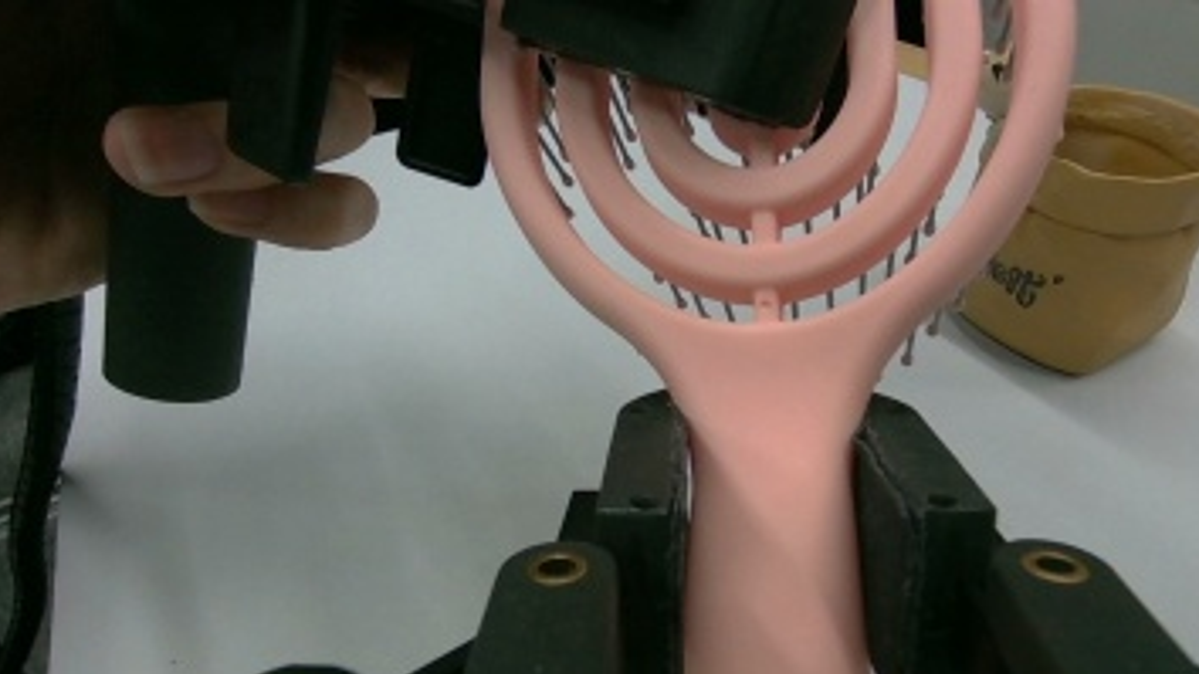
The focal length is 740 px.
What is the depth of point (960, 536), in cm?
6.7
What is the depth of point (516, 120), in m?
0.082
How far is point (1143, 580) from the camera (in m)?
0.203
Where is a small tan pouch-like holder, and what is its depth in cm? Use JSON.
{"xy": [1078, 292], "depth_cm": 24.5}
